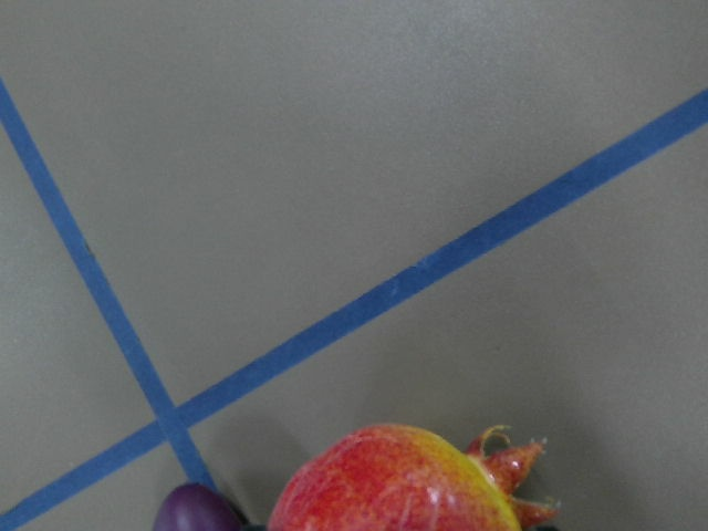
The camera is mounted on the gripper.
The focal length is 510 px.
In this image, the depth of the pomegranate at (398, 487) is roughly 5.4 in.
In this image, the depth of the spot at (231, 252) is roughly 8.1 in.
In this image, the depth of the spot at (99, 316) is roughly 8.6 in.
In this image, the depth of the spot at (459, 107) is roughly 7.3 in.
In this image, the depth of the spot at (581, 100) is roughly 6.9 in.
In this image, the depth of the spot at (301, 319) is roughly 7.8 in.
